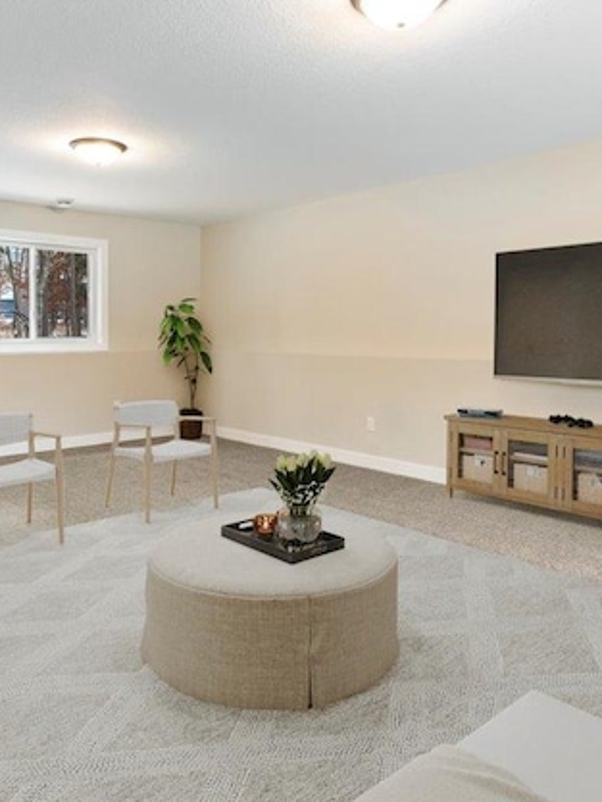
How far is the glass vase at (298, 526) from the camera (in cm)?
246.1
